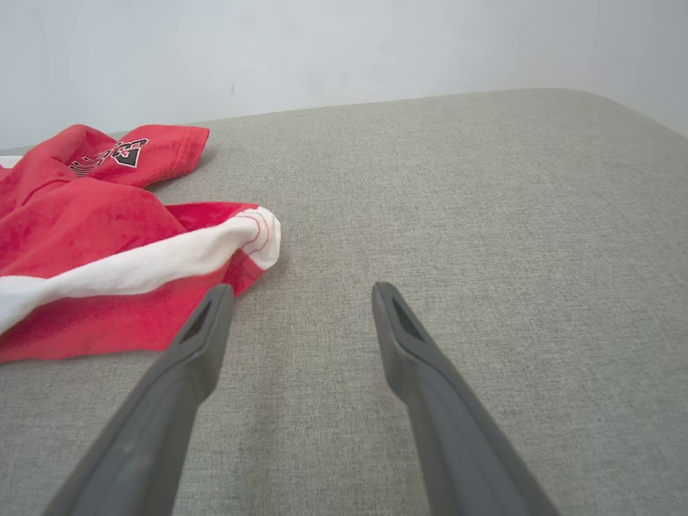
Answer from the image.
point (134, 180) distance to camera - 0.249 m
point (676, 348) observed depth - 0.155 m
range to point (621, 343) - 0.158 m
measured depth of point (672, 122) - 0.637 m
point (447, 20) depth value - 0.542 m
